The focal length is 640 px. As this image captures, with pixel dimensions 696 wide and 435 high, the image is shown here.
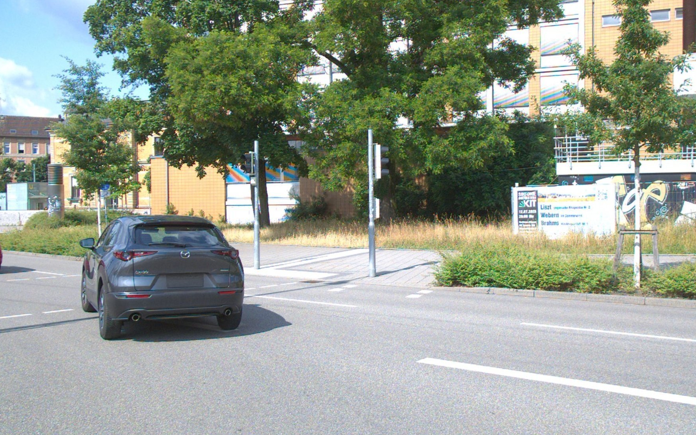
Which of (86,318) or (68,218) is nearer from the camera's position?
(86,318)

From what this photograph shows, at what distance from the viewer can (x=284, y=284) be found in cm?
1483

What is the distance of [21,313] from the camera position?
10442 mm

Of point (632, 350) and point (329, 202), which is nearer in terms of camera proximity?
point (632, 350)

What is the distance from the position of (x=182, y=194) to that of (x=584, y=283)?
37.4m

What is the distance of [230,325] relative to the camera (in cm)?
808

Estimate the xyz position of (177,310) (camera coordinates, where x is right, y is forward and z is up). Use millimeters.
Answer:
(-1980, 7443, -1028)

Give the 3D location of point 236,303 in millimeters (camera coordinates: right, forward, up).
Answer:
(-1364, 7803, -997)

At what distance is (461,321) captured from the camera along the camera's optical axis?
946cm

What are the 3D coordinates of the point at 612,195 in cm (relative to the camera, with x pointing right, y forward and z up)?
(862, 2071, 69)

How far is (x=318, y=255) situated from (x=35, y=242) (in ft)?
41.0

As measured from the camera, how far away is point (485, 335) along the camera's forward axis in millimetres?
8374

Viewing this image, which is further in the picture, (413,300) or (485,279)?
(485,279)

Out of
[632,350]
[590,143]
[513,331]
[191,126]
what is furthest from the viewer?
[191,126]

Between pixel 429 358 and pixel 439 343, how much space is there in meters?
0.88

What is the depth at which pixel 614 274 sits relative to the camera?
38.3 ft

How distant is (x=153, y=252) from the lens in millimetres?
7429

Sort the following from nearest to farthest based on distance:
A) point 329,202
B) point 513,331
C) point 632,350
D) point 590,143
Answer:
point 632,350 → point 513,331 → point 590,143 → point 329,202

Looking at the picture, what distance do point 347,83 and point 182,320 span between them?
19274mm

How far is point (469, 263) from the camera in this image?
13.5m

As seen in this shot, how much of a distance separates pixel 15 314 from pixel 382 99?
1680 cm

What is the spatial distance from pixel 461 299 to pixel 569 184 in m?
11.3

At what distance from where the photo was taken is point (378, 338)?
26.6 feet
